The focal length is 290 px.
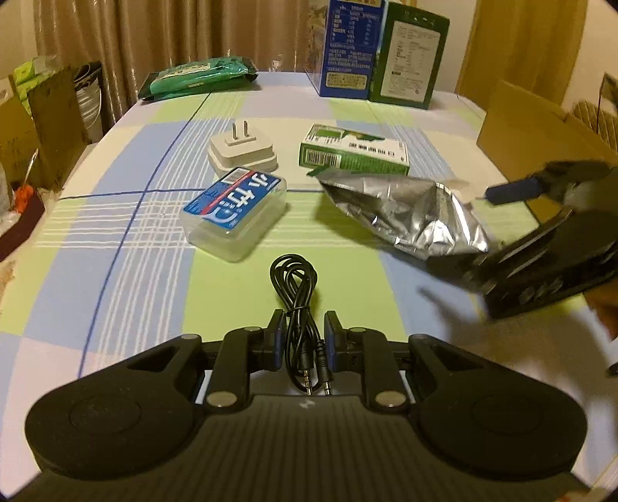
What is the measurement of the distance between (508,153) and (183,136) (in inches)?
18.04

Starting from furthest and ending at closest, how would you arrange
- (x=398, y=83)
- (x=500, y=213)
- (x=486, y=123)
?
(x=398, y=83), (x=486, y=123), (x=500, y=213)

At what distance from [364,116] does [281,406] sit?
17.59 inches

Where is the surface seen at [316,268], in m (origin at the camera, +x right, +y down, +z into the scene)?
(0.007, 0.016, 0.213)

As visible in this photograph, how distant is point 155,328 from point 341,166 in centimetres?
22.8

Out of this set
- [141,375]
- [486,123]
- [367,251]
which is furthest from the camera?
[486,123]

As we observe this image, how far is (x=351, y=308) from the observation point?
7.50 inches

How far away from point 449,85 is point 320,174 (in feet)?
2.316

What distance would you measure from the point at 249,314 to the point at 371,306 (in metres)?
0.083

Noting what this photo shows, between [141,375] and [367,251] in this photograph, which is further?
[367,251]

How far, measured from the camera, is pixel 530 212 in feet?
0.975

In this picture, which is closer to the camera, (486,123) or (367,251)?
(367,251)

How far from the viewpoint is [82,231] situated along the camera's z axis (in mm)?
214

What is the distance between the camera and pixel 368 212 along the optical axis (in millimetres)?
215

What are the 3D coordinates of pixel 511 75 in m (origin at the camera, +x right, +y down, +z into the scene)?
(0.596, -0.498, 0.565)

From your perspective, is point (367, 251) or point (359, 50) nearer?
point (367, 251)

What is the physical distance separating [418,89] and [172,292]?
51.8 cm

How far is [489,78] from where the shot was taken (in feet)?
1.905

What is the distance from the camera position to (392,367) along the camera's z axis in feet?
0.242

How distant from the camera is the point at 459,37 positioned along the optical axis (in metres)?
0.540

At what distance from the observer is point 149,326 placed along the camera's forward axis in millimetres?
164

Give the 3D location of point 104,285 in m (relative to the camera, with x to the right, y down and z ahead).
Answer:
(-0.155, 0.030, 0.180)

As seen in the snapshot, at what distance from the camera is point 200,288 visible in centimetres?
19.0
